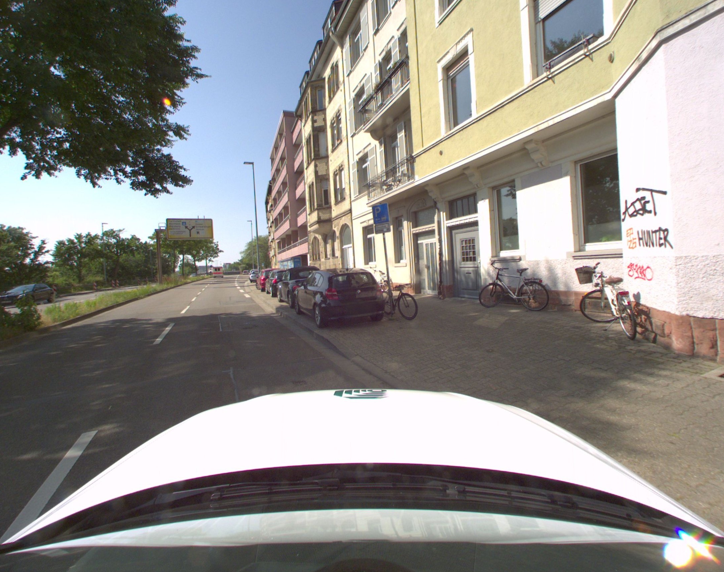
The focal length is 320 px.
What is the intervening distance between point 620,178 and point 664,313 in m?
2.47

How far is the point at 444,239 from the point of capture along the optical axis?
1138 centimetres

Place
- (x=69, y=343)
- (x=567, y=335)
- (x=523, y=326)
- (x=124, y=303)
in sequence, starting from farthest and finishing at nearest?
(x=124, y=303), (x=69, y=343), (x=523, y=326), (x=567, y=335)

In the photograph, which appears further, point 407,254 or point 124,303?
point 124,303

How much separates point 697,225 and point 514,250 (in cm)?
497

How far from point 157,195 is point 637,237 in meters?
12.5

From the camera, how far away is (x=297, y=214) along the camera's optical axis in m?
32.8

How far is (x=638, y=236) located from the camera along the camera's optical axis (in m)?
5.10

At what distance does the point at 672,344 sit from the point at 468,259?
736 cm

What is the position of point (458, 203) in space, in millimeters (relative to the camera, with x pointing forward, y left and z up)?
(11453, -3429, 2913)

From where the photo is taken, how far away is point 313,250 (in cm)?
2758

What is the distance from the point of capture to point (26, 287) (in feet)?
30.5

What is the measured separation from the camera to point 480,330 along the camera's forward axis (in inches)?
254

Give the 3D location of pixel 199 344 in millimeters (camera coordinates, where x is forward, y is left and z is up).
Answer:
(6975, 3498, -1231)

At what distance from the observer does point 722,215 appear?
3851 millimetres

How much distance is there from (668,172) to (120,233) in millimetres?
72752

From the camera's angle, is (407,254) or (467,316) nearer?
(467,316)

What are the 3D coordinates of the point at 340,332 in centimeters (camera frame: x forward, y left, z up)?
(726, 49, -101)

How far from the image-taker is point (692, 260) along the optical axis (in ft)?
13.6

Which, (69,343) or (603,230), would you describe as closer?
(603,230)

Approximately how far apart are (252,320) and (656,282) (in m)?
9.58

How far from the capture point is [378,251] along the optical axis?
15.9m

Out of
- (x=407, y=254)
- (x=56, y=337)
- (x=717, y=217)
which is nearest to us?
(x=717, y=217)
